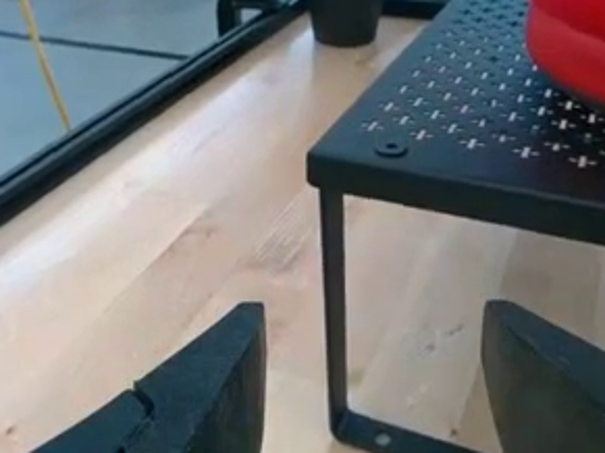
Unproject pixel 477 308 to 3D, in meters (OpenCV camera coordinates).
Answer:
(0.089, 0.042, 0.343)

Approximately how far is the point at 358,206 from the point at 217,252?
96 mm

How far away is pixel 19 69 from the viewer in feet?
9.959

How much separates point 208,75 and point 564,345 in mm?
566

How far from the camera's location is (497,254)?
1.242ft

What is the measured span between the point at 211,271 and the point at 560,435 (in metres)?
0.311

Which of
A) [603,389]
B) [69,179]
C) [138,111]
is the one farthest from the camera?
[138,111]

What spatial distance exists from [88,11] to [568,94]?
3.985m

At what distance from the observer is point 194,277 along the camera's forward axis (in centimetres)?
37.4

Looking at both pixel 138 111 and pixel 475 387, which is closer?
pixel 475 387

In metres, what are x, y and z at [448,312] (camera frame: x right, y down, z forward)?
(0.073, 0.043, 0.341)

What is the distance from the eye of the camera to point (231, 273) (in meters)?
0.377

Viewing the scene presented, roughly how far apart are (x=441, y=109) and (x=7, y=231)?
0.306 m

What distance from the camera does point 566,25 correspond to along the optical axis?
0.644 ft

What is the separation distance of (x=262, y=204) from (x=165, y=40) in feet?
10.176

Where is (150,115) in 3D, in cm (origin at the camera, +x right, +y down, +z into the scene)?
(-12.4, -9.1, 54.8)

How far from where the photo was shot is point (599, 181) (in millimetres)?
181

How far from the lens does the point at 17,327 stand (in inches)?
13.57

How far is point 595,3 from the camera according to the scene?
0.172m

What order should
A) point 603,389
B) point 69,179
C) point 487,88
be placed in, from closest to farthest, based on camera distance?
1. point 603,389
2. point 487,88
3. point 69,179

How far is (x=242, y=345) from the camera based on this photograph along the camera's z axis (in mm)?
88

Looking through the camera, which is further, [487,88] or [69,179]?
[69,179]

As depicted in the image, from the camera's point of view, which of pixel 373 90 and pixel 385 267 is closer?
pixel 373 90
